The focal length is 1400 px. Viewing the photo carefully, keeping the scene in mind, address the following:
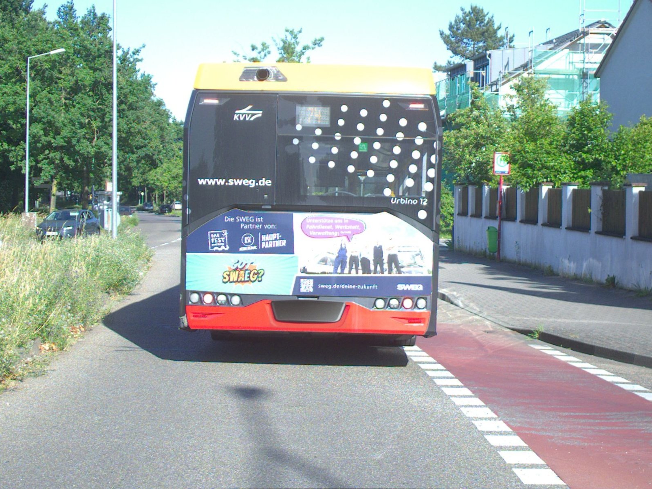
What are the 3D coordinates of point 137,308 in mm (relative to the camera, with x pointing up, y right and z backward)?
(-975, -2879, -21350)

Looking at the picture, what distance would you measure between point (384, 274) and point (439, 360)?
249cm

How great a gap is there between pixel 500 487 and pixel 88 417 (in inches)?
145

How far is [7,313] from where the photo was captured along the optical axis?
13.7 meters

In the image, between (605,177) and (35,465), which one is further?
(605,177)

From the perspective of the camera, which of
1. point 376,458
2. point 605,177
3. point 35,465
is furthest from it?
point 605,177

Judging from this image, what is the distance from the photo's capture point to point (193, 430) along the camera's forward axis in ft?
33.1

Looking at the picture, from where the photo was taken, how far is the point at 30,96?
222ft

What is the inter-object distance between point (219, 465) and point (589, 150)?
2758 cm

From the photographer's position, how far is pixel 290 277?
43.5 ft

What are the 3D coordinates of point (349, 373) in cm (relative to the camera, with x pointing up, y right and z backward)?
(-129, 23, -1407)

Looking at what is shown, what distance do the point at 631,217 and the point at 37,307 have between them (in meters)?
16.3

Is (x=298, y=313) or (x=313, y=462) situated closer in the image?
(x=313, y=462)

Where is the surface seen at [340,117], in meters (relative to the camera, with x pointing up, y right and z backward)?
(1.20, 0.13, -13.28)

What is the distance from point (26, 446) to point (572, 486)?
142 inches

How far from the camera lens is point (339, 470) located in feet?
28.5

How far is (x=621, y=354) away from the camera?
53.9 feet

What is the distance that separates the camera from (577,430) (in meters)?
10.5

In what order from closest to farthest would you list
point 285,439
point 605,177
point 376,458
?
point 376,458, point 285,439, point 605,177

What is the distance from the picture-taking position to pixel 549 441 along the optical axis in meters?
10.0

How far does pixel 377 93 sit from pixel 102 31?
200 ft

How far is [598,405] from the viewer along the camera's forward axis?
12005mm
